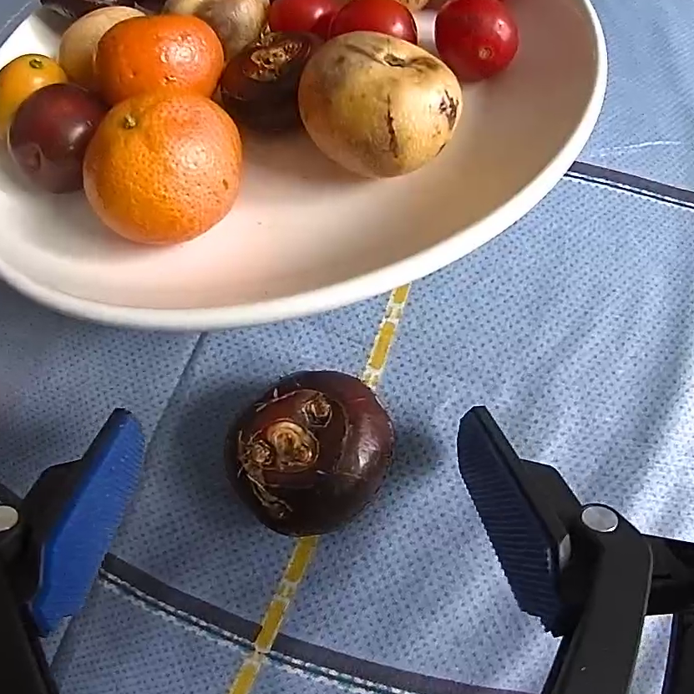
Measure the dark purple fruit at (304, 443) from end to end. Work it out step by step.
Physical size: about 3.5 cm
Endpoints: (262, 396), (362, 508)
Size in the image = sqrt((362 - 262)^2 + (508 - 396)^2) = 150 px
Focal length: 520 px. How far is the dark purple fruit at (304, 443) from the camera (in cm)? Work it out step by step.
Depth = focal length * physical size / size in the image = 520 * 3.5 / 150 = 12.1 cm
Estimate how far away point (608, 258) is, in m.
0.14
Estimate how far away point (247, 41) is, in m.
0.18
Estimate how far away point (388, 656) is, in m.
0.10
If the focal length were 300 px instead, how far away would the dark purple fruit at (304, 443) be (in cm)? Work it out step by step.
Depth = focal length * physical size / size in the image = 300 * 3.5 / 150 = 7.0 cm
